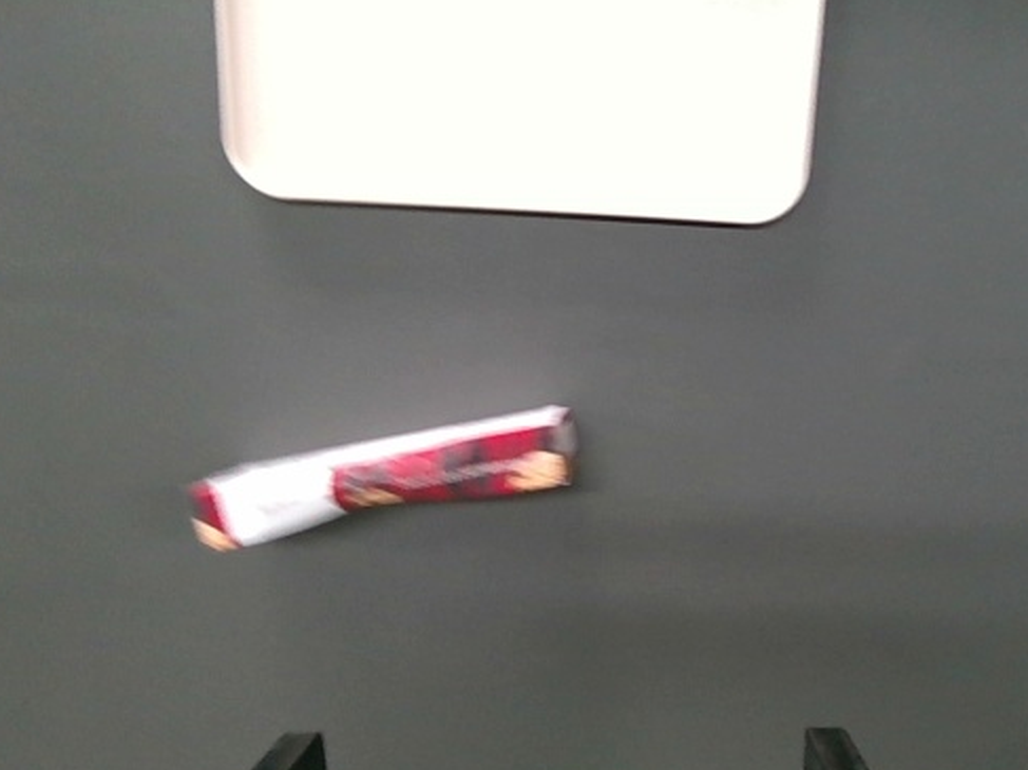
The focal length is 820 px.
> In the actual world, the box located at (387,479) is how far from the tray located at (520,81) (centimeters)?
25.1 centimeters
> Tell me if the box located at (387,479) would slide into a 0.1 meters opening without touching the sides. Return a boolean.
True
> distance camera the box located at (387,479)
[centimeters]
50.0 centimeters
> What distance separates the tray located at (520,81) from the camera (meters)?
0.482 meters
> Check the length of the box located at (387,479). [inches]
9.6 inches
